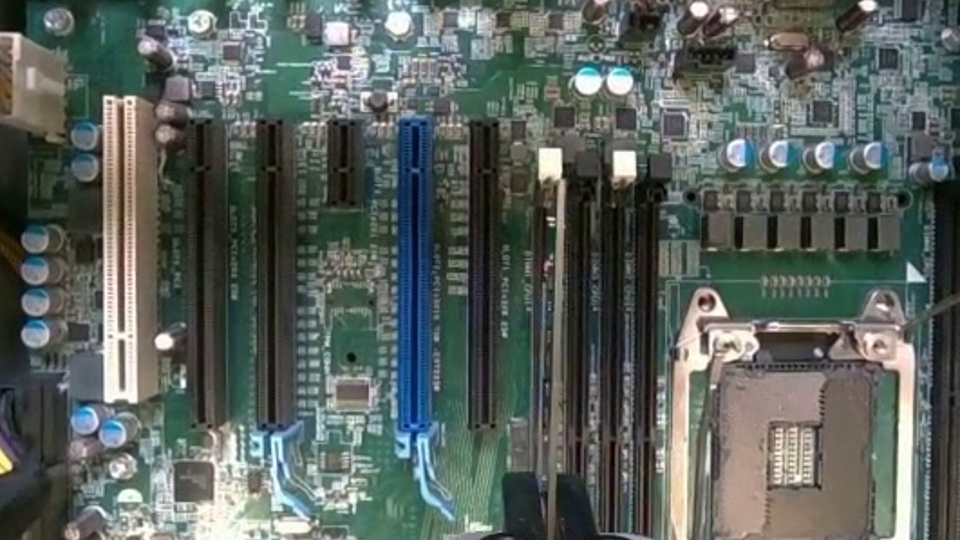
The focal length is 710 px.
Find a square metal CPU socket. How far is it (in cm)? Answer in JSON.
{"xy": [792, 421], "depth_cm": 21.6}
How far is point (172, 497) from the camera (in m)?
0.213
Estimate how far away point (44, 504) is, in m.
0.163
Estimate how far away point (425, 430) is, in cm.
20.7
